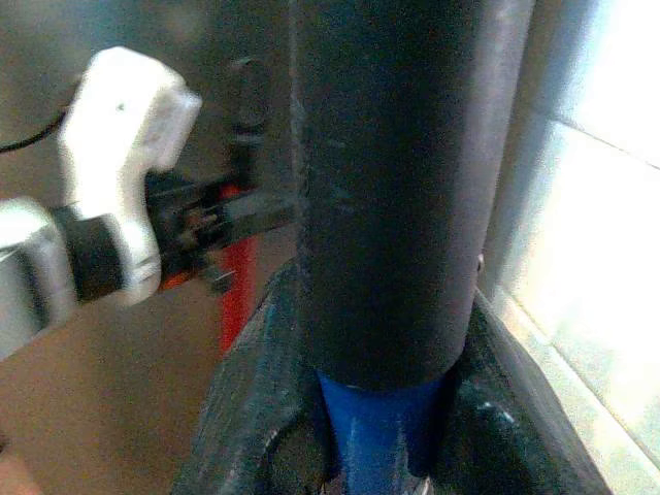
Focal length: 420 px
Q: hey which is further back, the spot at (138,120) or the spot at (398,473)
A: The spot at (138,120).
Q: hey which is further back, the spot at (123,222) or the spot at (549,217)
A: The spot at (549,217).
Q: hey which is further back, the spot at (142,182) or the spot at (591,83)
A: The spot at (591,83).
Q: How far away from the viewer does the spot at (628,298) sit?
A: ~14.2 inches.
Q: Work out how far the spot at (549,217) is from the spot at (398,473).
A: ~17.9 inches.
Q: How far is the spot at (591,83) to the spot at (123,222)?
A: ~16.6 inches.
